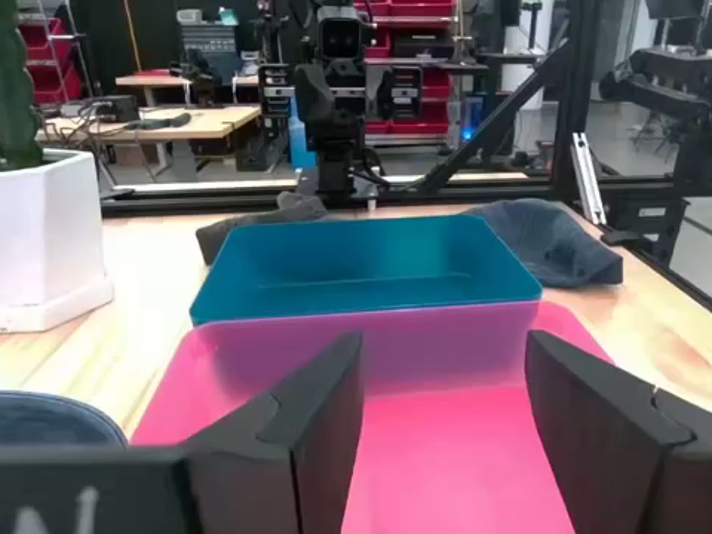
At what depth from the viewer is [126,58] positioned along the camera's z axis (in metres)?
4.711

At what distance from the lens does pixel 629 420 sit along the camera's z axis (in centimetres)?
6.2

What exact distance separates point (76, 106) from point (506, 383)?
255.6cm

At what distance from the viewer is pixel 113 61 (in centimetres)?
470.9

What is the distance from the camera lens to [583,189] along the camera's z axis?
27.16 inches

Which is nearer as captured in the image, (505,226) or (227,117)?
(505,226)

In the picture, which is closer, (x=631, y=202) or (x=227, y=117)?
(x=631, y=202)

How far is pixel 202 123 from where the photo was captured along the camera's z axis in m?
2.089

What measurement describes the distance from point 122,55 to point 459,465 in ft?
17.558

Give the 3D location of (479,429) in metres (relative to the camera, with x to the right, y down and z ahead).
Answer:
(0.085, 0.111, 0.320)

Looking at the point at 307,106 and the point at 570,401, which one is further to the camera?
the point at 307,106

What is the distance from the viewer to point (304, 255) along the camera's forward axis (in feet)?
1.709

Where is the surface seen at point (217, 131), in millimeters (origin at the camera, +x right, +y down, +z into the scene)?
(-532, -528, 1935)

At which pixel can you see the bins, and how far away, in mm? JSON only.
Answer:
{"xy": [444, 349], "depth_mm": 347}

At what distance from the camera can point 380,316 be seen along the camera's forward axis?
0.333m

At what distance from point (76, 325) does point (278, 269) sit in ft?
0.633

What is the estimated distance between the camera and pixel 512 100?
713 millimetres

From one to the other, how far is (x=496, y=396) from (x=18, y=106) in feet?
1.519
